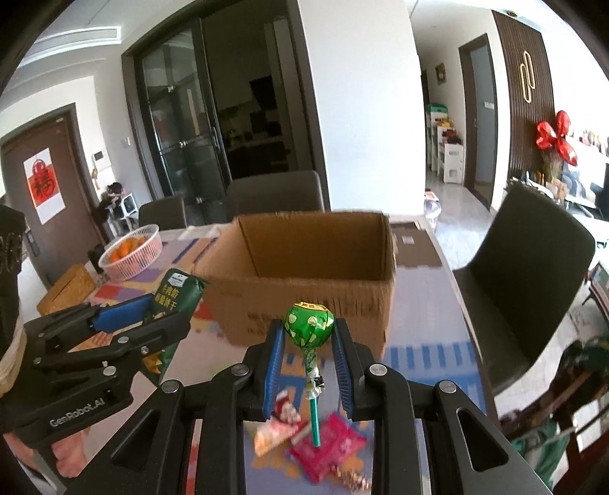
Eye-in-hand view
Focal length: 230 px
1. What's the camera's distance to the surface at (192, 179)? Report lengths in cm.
roughly 169.4 cm
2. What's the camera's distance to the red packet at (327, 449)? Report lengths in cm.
roughly 18.9 cm
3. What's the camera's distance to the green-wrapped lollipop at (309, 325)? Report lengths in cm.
roughly 10.9 cm
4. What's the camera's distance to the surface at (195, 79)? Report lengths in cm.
roughly 115.4 cm
